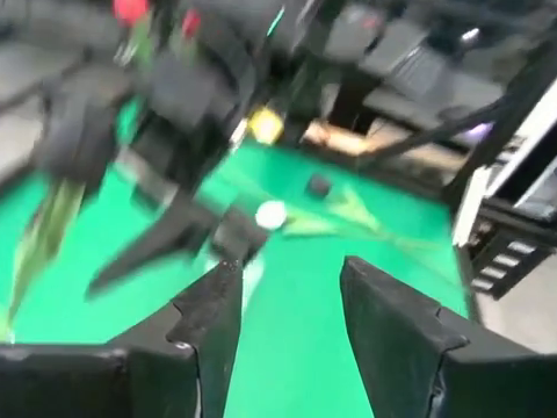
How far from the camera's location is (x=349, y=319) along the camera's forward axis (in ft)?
0.316

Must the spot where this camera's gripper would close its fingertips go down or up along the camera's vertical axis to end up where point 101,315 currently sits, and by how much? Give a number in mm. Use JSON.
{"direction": "down", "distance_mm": 106}

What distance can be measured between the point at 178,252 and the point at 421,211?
644mm

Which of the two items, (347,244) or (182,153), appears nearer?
(182,153)

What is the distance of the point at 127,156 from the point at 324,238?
0.443 metres

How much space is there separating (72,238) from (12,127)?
1.873 meters

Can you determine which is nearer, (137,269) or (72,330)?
(137,269)

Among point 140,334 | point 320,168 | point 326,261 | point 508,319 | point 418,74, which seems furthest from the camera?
point 508,319

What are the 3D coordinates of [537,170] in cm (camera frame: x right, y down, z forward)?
(127.2, -19.1, 193.7)

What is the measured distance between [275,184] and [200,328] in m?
0.655

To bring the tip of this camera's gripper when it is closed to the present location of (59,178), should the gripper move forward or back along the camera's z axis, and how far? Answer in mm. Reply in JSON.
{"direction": "forward", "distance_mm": 58}

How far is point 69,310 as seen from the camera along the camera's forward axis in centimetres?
42.1

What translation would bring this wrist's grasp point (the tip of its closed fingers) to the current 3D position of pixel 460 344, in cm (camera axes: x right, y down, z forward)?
(2.7, 0.1, -4.8)

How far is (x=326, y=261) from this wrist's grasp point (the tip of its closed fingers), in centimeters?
50.0

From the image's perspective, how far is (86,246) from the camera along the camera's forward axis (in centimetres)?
49.2

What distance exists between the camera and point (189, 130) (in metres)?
0.232

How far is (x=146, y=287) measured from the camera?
0.474 m

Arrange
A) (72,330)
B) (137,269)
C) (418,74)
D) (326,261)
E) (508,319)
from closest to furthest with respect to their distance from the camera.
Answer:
(137,269) < (72,330) < (326,261) < (418,74) < (508,319)

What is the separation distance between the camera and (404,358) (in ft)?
0.229

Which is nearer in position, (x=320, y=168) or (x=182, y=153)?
(x=182, y=153)

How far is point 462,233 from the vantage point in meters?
0.726

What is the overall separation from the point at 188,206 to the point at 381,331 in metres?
0.180

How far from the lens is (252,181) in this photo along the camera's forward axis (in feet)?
2.308

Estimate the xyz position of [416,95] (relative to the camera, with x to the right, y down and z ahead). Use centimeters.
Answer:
(36.9, -30.6, 104.5)

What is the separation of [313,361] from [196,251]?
0.287 m

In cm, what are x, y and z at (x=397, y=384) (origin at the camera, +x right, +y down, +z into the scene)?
(2.3, 3.4, 7.3)

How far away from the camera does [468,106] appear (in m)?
1.083
